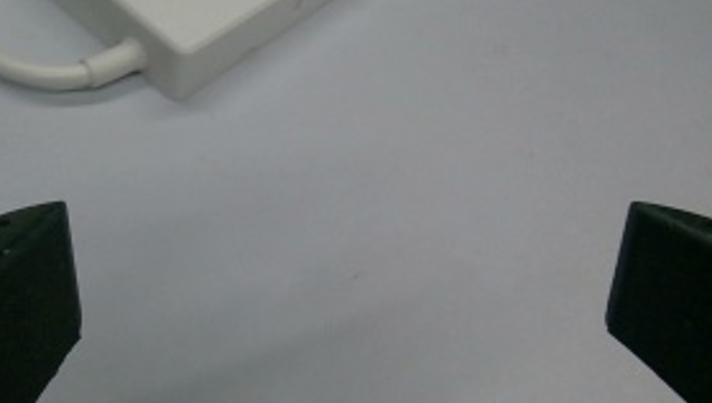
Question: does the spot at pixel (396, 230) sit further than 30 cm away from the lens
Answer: No.

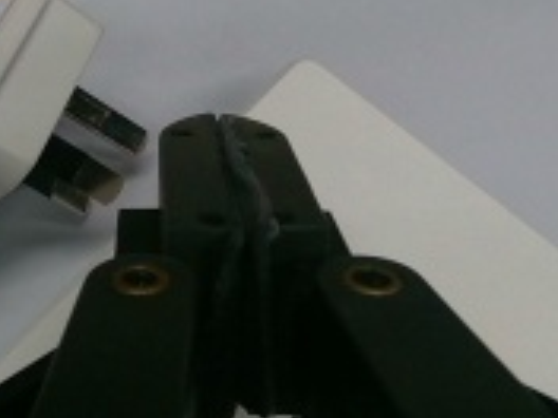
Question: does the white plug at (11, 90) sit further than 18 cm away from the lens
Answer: No.

